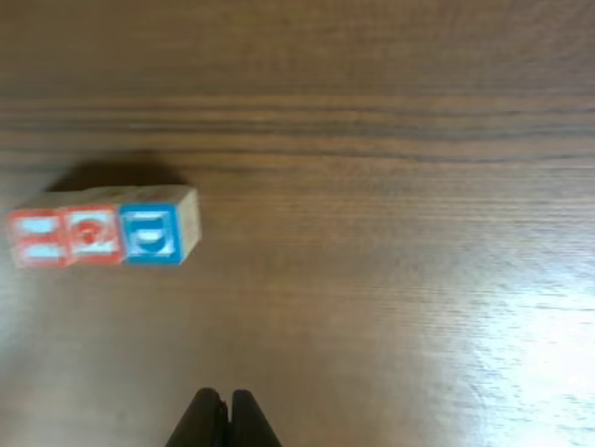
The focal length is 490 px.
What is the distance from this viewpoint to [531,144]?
0.718 ft

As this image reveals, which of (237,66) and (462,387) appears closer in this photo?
(237,66)

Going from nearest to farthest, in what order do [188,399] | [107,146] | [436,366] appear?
[107,146] → [436,366] → [188,399]

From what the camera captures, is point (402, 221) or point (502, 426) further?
point (502, 426)

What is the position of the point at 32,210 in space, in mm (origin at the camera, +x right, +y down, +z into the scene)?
(-125, -6, 213)

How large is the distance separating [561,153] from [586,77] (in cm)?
3.0

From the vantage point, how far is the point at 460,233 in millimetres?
235

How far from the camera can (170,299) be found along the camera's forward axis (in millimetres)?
263

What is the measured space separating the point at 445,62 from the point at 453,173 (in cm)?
4.7

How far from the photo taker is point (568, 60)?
206 millimetres

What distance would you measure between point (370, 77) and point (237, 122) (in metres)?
0.061

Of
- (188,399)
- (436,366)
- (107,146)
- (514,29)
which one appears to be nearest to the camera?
(514,29)

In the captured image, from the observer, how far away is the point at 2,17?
0.213m

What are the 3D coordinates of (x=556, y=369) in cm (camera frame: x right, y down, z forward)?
(12.6, 7.2, 25.8)

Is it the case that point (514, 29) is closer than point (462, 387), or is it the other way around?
point (514, 29)

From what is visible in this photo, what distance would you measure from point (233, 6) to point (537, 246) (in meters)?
0.171

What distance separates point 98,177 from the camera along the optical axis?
0.239 meters

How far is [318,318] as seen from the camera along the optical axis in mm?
259

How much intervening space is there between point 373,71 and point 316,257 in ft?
0.295

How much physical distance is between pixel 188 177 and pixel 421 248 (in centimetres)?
11.7

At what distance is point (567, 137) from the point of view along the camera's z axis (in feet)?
0.712

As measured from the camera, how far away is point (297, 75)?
0.704ft

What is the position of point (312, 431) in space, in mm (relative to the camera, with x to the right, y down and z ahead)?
(8, 123, 289)
